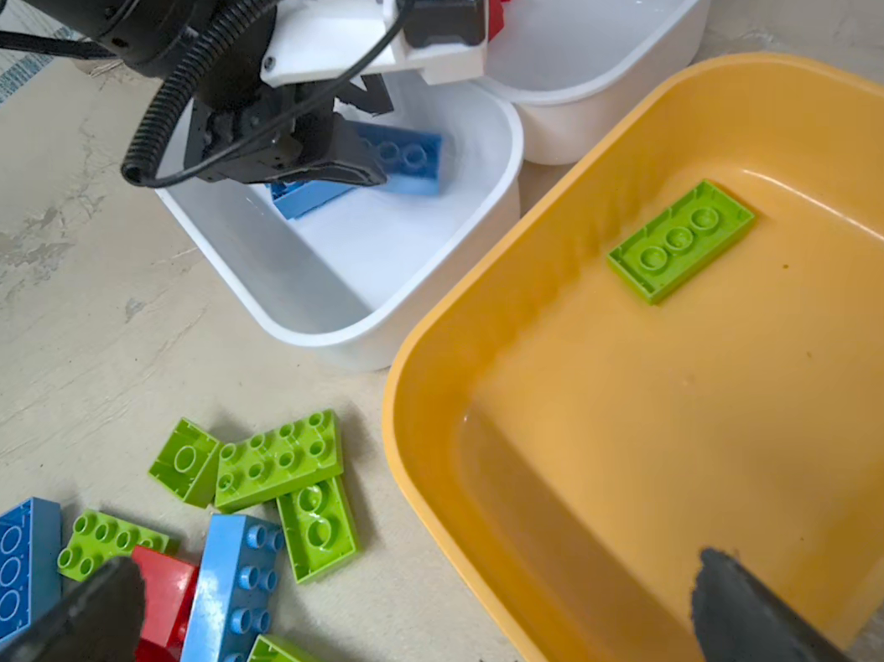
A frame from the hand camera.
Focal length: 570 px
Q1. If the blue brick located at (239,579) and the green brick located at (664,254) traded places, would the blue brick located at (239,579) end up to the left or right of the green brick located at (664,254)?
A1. right

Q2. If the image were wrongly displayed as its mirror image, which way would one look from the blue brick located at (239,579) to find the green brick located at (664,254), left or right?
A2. left

